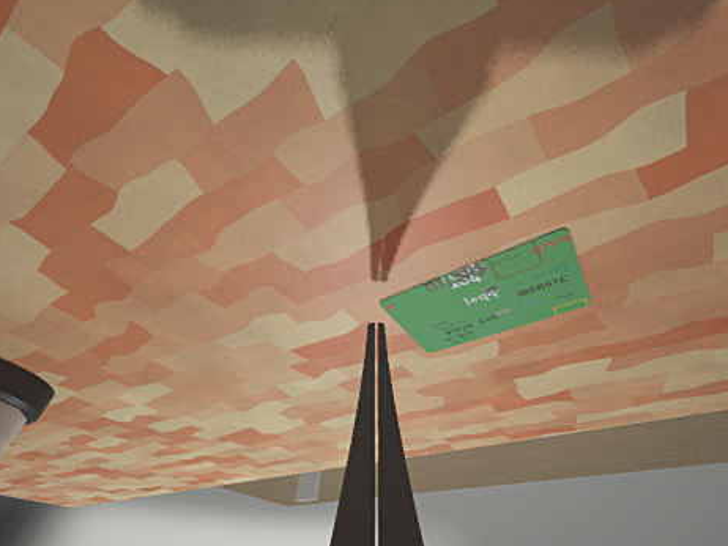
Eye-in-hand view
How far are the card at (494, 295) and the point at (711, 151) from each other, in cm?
8.5

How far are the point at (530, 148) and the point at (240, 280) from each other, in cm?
12.9

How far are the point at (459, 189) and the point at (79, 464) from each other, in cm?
53.2

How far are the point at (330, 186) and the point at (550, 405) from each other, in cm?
22.3

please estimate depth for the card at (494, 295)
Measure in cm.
15.4

